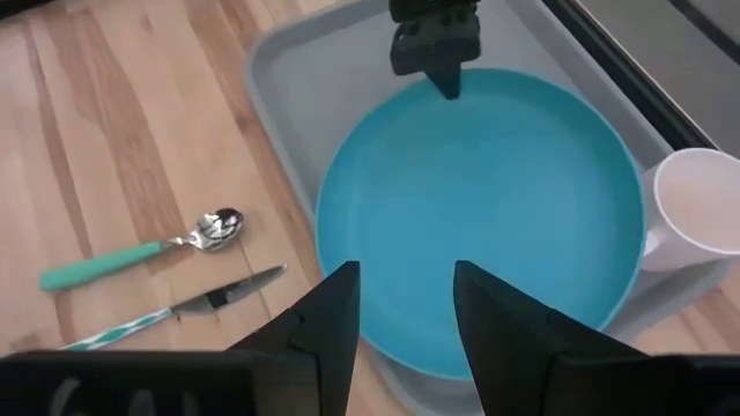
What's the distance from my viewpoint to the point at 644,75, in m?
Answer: ~0.414 meters
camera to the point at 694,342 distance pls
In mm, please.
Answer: ~333 millimeters
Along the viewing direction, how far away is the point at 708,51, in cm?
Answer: ~157.2 centimeters
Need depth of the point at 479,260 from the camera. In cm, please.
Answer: ~34.6 centimeters
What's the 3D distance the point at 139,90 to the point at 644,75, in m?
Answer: ~0.575 meters
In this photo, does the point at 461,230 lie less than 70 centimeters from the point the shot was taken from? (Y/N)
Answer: Y
